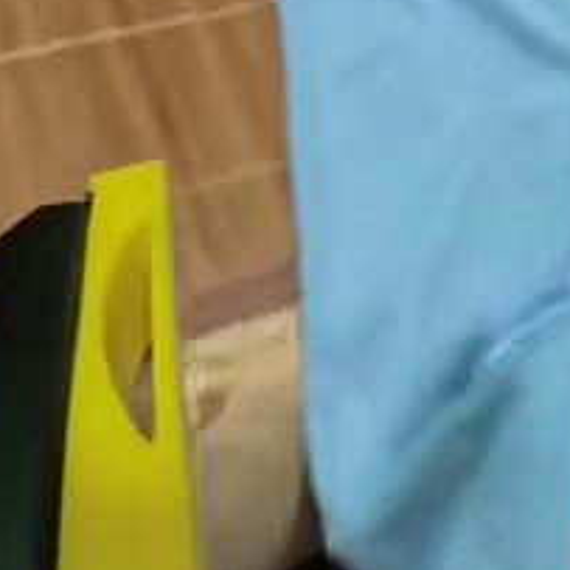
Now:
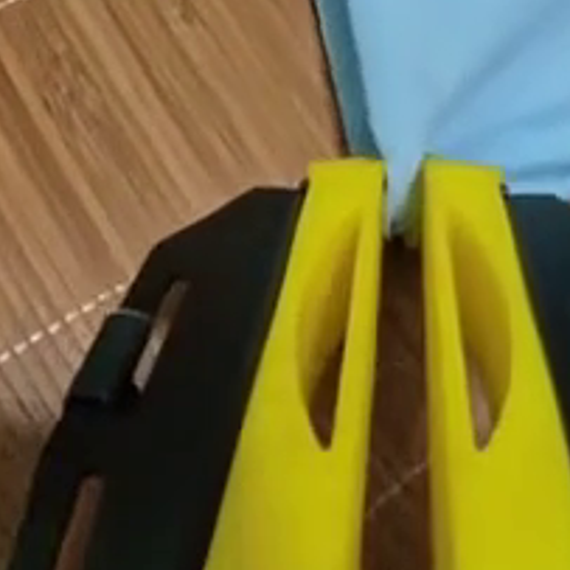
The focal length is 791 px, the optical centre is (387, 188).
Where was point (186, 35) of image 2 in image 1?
out of view
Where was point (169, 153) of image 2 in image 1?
out of view
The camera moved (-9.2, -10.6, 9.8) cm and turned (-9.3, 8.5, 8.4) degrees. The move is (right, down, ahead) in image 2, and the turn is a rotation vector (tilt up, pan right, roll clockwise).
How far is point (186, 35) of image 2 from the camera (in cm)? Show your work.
In image 1: out of view, so can't triangulate
Estimated depth: about 18.4 cm
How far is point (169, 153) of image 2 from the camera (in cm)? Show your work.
In image 1: out of view, so can't triangulate
Estimated depth: about 17.3 cm
